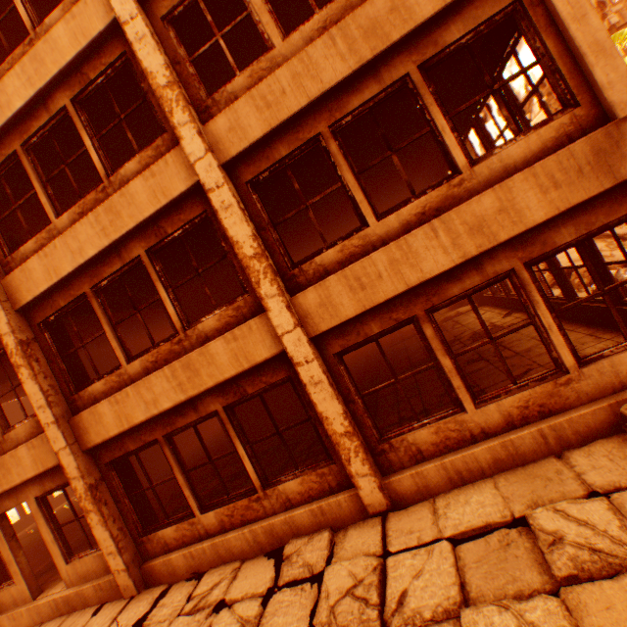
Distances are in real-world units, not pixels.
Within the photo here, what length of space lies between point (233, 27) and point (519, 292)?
581 cm

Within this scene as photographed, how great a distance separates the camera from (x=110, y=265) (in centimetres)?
563

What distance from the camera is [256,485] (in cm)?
533

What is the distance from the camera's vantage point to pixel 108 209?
5391 mm

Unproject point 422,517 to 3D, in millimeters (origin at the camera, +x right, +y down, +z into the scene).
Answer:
(1450, 2711, 4160)

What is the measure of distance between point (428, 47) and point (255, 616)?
7681 millimetres

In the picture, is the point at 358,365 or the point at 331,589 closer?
the point at 331,589

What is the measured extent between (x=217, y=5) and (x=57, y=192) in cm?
599

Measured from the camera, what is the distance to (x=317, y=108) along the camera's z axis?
4.58 metres

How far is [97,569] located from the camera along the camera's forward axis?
6305 mm

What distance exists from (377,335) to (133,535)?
6054mm

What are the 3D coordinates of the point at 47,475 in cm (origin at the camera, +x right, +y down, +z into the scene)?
(-543, 331, 640)

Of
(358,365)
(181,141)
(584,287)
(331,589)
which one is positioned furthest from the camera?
(358,365)

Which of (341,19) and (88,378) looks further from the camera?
(88,378)

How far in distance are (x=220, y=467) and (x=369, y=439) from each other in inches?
253

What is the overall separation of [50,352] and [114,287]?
2.25 meters

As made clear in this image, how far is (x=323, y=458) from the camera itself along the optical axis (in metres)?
5.10

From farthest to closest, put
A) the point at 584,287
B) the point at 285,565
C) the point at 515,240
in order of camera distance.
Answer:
the point at 584,287, the point at 285,565, the point at 515,240

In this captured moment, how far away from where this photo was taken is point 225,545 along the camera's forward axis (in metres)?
5.42

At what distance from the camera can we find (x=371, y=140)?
711cm

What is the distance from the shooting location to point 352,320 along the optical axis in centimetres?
473

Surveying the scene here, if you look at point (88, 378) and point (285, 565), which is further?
point (88, 378)

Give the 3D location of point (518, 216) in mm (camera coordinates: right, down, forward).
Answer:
(2619, -1244, 4000)
